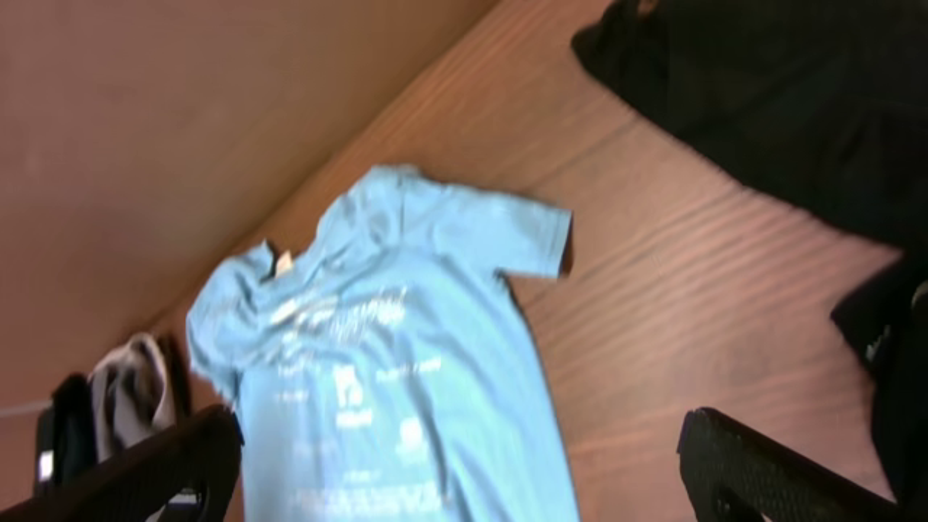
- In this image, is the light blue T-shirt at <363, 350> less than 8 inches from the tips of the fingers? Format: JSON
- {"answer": false}
